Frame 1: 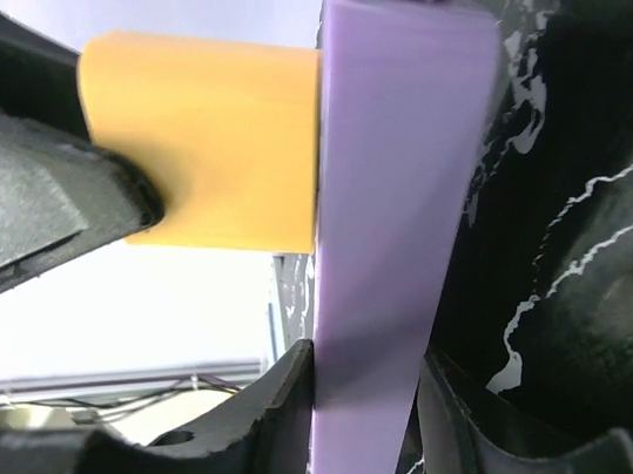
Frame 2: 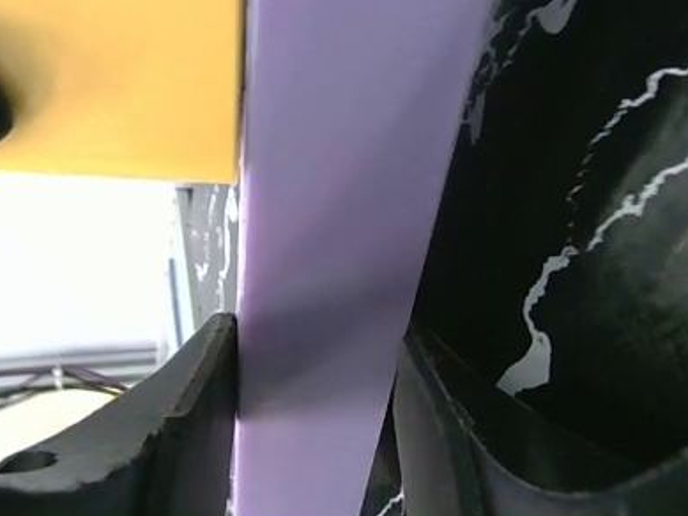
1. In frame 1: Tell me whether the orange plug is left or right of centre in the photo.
left
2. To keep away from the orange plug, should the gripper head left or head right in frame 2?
right
